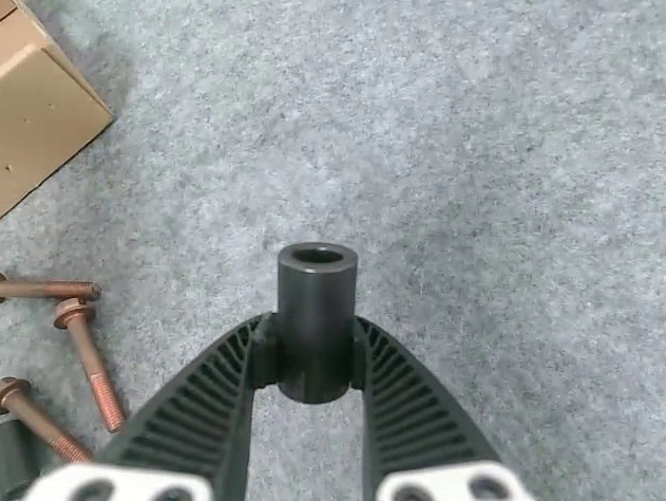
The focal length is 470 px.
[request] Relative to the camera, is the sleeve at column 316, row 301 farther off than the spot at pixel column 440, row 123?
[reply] no
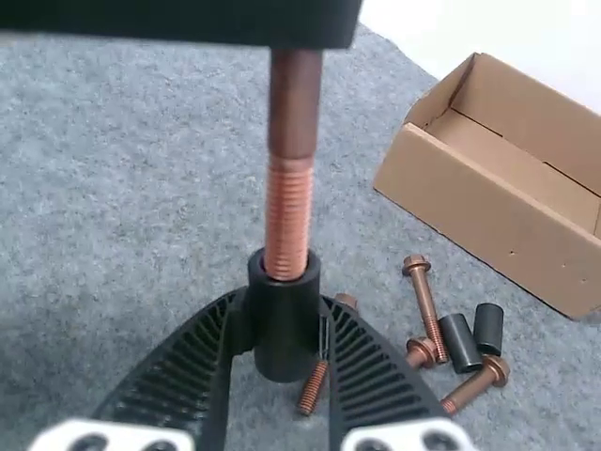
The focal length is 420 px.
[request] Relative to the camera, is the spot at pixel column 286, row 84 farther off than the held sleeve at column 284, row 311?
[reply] no
